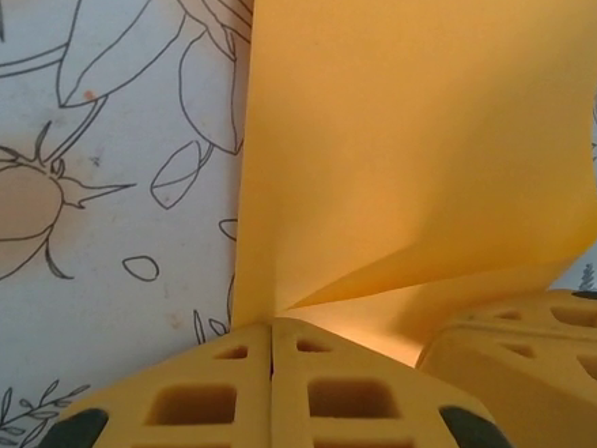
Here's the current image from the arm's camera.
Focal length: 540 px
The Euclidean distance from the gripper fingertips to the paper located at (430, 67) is 5.7 centimetres.
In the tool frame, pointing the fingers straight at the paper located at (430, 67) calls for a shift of 2.8 centimetres to the right and 4.4 centimetres up.
